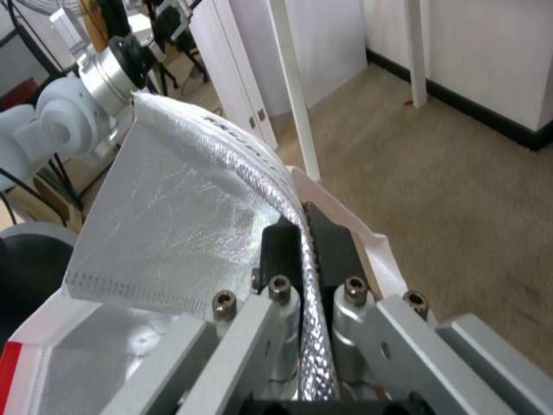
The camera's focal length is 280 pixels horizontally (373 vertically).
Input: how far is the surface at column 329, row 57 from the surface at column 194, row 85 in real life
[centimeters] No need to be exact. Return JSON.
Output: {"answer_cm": 163}
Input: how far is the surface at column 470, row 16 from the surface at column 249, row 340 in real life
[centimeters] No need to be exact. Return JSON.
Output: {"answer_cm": 117}
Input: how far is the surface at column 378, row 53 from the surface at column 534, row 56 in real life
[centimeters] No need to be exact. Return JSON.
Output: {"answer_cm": 79}
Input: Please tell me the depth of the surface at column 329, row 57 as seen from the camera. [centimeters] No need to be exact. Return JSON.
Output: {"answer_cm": 148}
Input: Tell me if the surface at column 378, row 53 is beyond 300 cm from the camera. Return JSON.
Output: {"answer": false}
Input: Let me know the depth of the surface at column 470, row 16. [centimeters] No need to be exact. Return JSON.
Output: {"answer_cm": 91}
